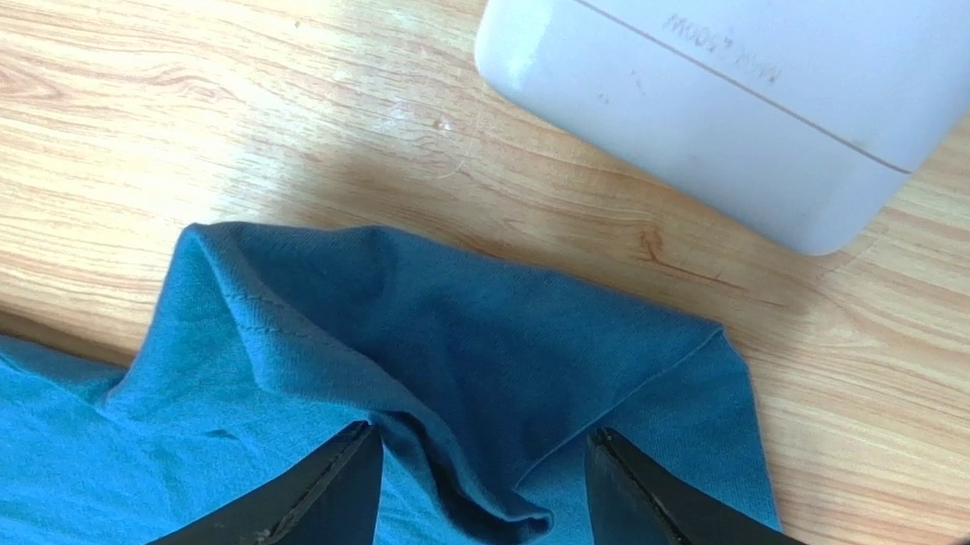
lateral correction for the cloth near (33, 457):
Left
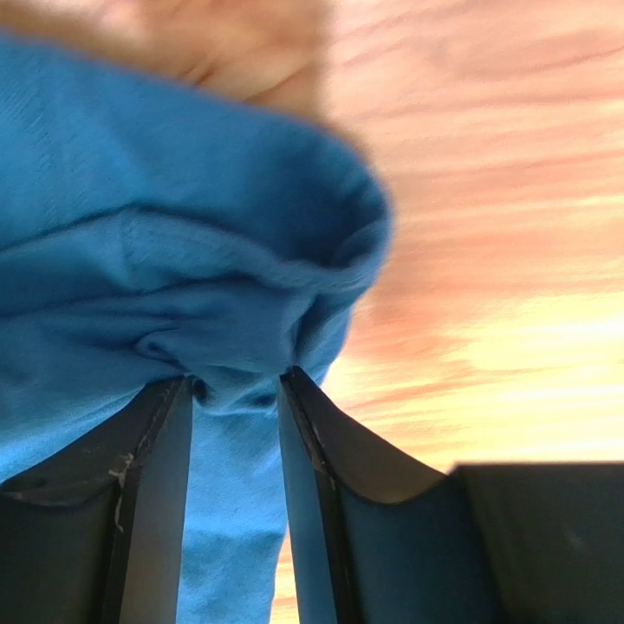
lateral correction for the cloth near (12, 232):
Left
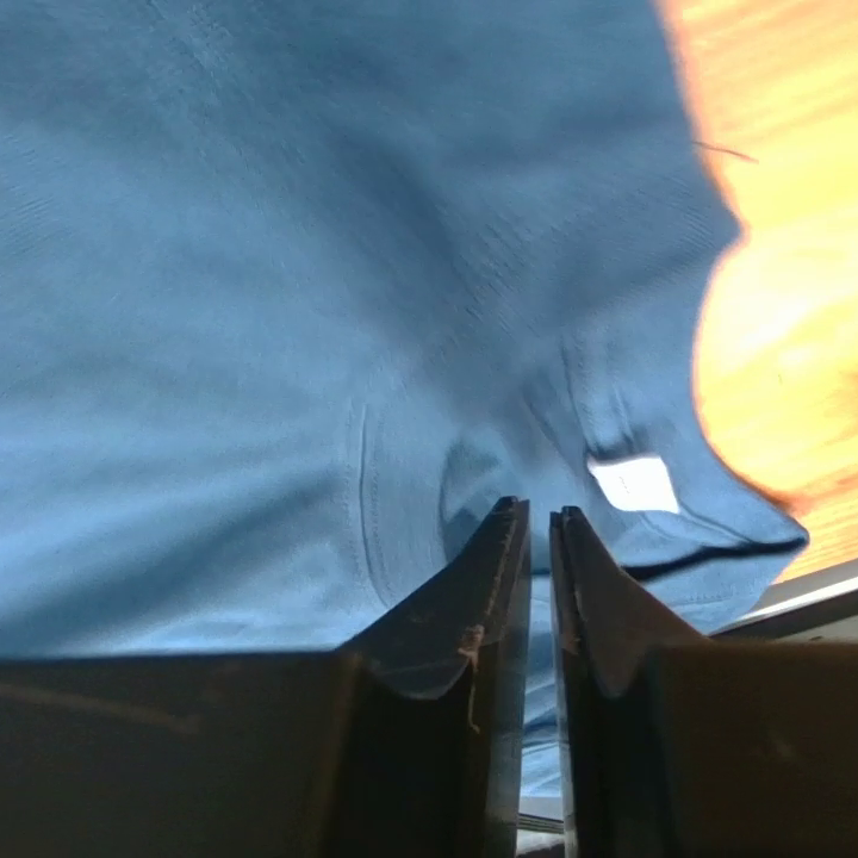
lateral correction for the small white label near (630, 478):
Right
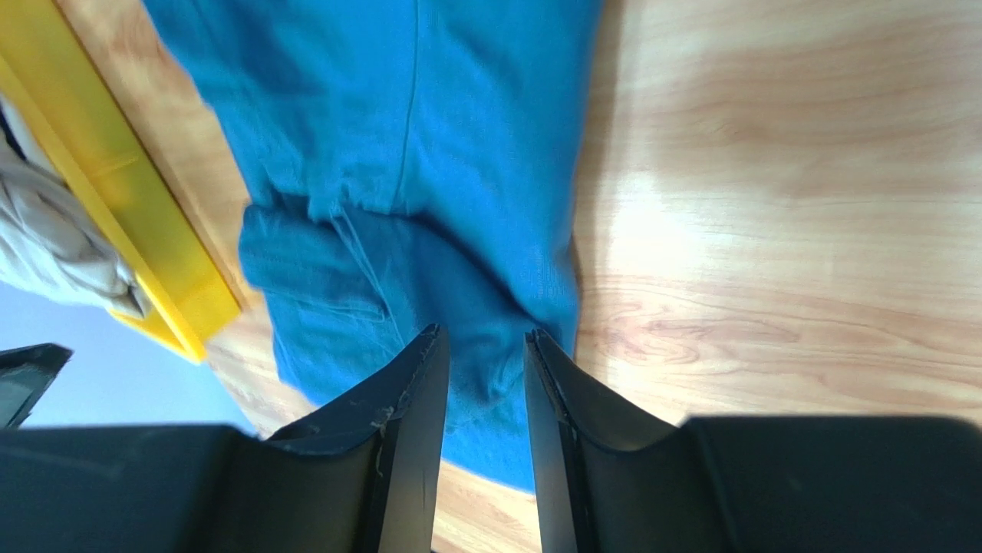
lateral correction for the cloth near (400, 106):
Left
